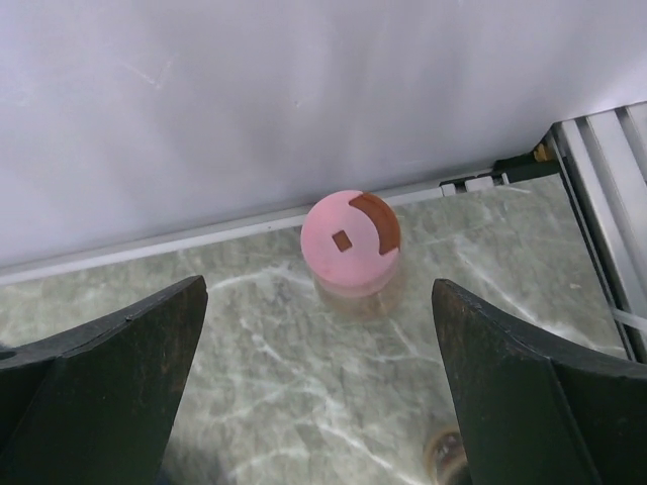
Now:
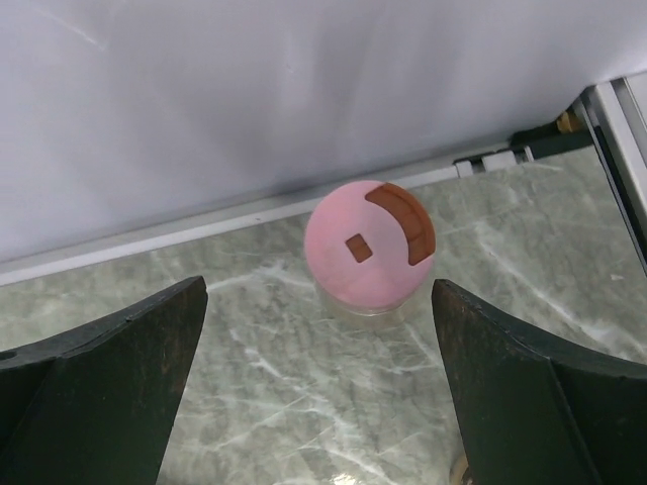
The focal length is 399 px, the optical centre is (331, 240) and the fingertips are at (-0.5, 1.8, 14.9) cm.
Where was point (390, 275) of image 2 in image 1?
[365, 262]
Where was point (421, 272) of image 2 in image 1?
[388, 261]
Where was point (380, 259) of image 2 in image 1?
[357, 249]
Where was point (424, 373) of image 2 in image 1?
[404, 362]
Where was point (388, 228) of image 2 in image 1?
[365, 227]
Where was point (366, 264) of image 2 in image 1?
[347, 253]
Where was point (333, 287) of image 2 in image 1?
[321, 271]
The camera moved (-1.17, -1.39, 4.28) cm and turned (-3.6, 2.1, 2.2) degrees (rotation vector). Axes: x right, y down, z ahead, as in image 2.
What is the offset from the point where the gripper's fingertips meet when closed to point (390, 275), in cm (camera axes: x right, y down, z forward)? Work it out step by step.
Match in image 1: (365, 262)
Lens distortion: small
Without the rotation = (365, 262) rotated by (3.6, -2.1, -2.2) degrees = (351, 236)
Shift in x = 351 - 390 = -39 px
Pixels from centre = 351 - 331 = 20 px
Depth = (focal length * move right - pixels from centre * move ahead) / shift = (399 * (-1.17) - 20 * 4.28) / (-39) = (-466.83 - 85.6) / (-39) = -552.43 / (-39) = 14.2 cm
Right of the camera = (x - centre x) * depth / focal length = (390 - 331) * 14.2 / 399 = 2.1 cm
Down from the camera = (y - centre y) * depth / focal length = (275 - 240) * 14.2 / 399 = 1.2 cm
From the fingertips = (right, down, depth) - fingertips = (2.1, 1.2, 14.2) - (-0.5, 1.8, 14.9) = (2.6, -0.6, -0.7) cm
Would the fingertips close on that exact spot? maybe
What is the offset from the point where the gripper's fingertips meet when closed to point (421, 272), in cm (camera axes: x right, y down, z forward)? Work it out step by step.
Match in image 1: (388, 261)
Lens distortion: small
Without the rotation = (388, 261) rotated by (3.6, -2.1, -2.2) degrees = (373, 234)
Shift in x = 373 - 421 = -48 px
Pixels from centre = 373 - 331 = 42 px
Depth = (focal length * move right - pixels from centre * move ahead) / shift = (399 * (-1.17) - 42 * 4.28) / (-48) = (-466.83 - 179.76) / (-48) = -646.59 / (-48) = 13.5 cm
Right of the camera = (x - centre x) * depth / focal length = (421 - 331) * 13.5 / 399 = 3.0 cm
Down from the camera = (y - centre y) * depth / focal length = (272 - 240) * 13.5 / 399 = 1.1 cm
From the fingertips = (right, down, depth) - fingertips = (3.0, 1.1, 13.5) - (-0.5, 1.8, 14.9) = (3.5, -0.7, -1.4) cm
Would the fingertips close on that exact spot? maybe
